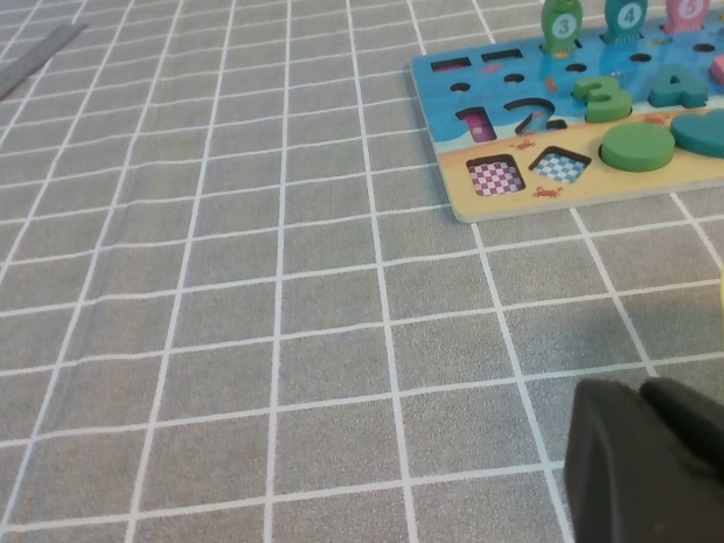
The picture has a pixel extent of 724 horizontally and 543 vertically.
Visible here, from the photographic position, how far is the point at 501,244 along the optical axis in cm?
32.8

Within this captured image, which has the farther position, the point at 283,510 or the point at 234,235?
the point at 234,235

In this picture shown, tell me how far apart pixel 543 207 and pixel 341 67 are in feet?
0.711

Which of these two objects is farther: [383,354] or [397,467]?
[383,354]

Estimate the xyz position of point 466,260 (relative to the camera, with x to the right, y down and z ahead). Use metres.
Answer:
(0.048, -0.005, 0.323)

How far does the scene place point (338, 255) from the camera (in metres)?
0.341

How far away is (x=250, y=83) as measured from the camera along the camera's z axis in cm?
49.8

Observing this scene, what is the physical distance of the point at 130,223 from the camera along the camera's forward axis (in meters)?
0.389

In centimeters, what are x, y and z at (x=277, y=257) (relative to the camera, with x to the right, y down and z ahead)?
(-4.1, -0.7, 34.7)

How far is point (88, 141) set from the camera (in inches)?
18.42

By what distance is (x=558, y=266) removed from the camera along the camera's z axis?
311mm

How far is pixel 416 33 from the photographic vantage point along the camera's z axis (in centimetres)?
51.8

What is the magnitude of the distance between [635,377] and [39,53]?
1.778 ft

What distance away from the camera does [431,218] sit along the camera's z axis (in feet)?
1.150

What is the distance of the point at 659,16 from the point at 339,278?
0.303 m

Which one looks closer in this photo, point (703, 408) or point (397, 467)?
point (703, 408)

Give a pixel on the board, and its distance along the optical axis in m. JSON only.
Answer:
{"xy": [454, 86], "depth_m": 0.440}

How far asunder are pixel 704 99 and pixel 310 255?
22.6 centimetres
